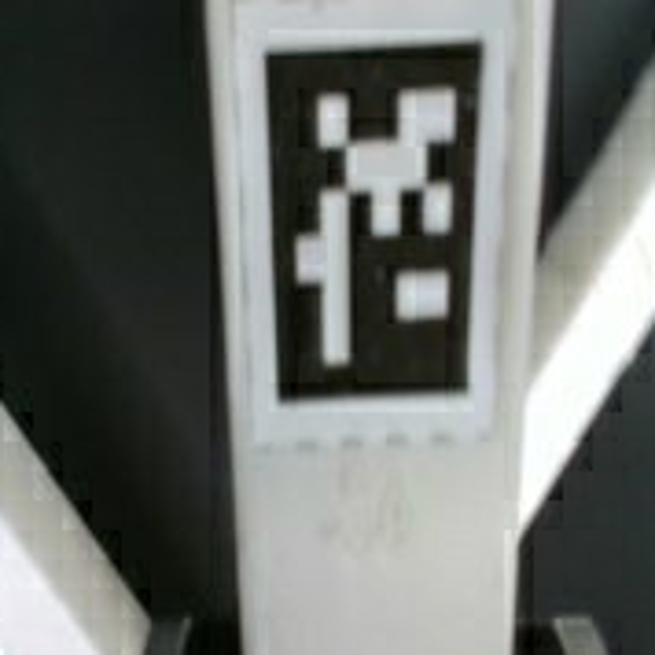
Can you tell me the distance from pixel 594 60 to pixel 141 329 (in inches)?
6.32

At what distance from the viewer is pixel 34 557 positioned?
0.167 metres

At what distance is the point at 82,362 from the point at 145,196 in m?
0.036

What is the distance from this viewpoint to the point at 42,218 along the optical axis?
0.178m

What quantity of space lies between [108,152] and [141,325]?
3.2 cm

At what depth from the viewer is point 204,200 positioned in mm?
186

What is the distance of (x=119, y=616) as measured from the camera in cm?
18.4

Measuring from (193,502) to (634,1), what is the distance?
0.179 m

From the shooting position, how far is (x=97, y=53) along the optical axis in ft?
0.573

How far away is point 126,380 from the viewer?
190mm

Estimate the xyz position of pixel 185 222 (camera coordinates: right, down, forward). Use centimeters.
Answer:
(-4.5, -1.9, 18.6)

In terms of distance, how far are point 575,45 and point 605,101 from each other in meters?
0.015

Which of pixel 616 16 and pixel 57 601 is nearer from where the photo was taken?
pixel 57 601

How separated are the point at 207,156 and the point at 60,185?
4.4 centimetres

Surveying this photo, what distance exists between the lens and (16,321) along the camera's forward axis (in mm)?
181

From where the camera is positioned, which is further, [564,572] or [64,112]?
[564,572]

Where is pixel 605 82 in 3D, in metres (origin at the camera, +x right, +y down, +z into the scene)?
(0.096, -0.048, 0.202)

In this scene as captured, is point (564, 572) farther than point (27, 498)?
Yes

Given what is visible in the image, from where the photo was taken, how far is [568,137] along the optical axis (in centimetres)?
20.2

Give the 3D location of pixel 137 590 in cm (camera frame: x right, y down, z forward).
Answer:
(-6.5, 5.0, 19.8)

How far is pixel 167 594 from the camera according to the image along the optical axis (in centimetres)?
20.1
